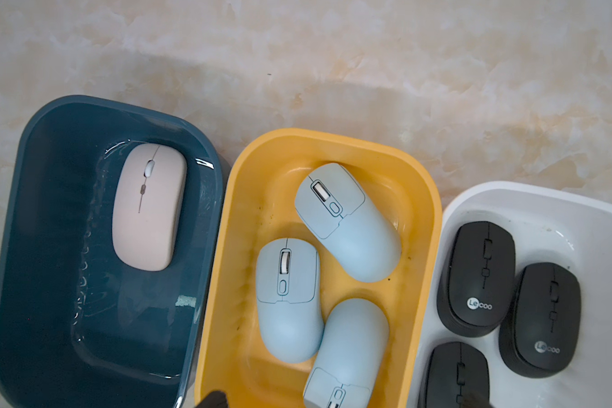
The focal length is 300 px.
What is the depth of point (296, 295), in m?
0.260
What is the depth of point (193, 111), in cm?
29.6
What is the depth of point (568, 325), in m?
0.261
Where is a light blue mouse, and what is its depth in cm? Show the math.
Pixel: (289, 265)
Endpoints: (257, 302), (319, 298)
Apparent size = √((319 − 257)² + (302 − 298)²) = 62 px
Real size ≈ 5.4 cm
Depth = focal length × real size ÷ apparent size = 300 × 5.4 ÷ 62 = 26.1 cm
